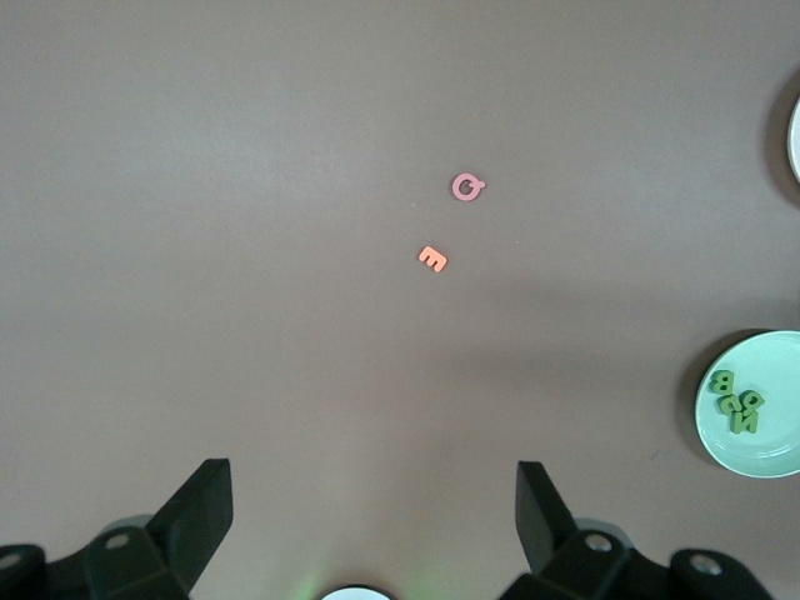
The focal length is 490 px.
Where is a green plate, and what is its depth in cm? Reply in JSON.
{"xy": [763, 363], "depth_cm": 62.5}
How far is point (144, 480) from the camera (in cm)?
68.3
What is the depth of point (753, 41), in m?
0.56
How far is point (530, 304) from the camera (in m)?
0.62
